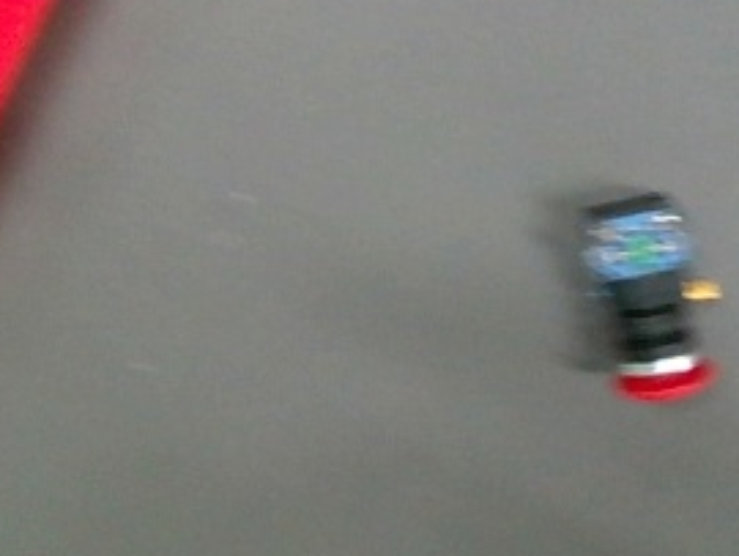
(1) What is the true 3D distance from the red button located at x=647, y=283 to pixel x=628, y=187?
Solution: 4.2 cm
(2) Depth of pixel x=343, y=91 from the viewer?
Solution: 41.4 cm
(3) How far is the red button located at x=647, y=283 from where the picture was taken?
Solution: 39.8 cm
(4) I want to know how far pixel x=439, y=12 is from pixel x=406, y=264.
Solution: 10.2 cm
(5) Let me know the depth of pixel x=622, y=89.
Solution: 40.4 cm
